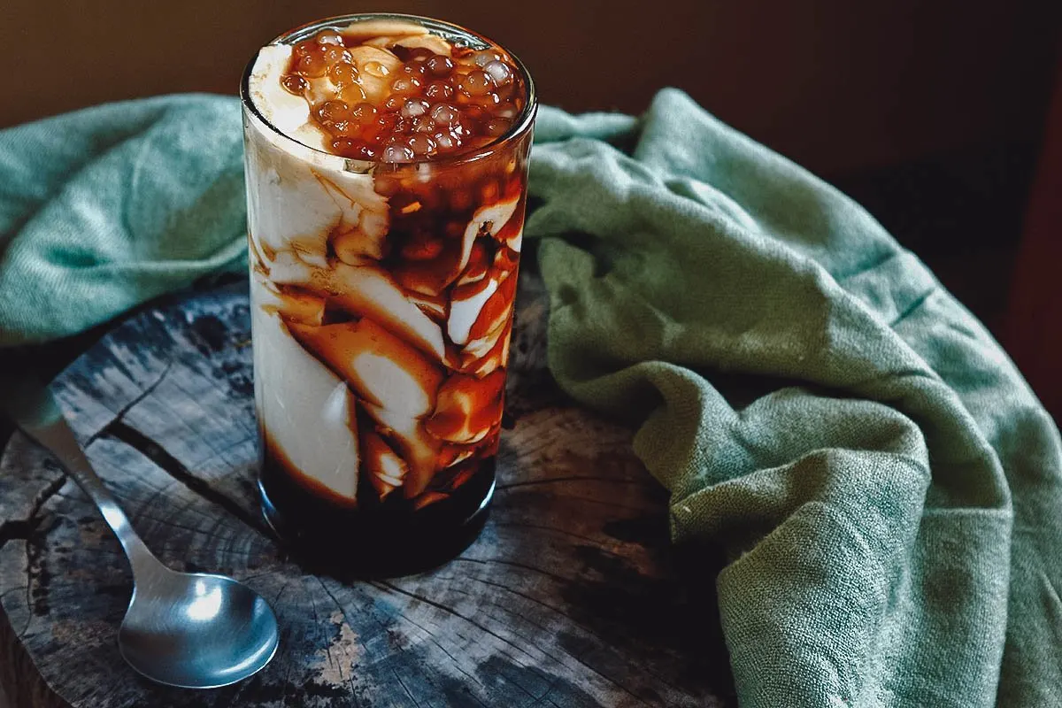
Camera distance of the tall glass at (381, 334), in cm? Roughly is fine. 45 cm
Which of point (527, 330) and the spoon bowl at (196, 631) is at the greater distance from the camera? Point (527, 330)
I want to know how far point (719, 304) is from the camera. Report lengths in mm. 551 mm
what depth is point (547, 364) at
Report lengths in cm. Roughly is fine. 57 cm
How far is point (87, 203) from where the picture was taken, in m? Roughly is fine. 0.58 m
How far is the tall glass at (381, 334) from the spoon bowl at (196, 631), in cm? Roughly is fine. 10 cm
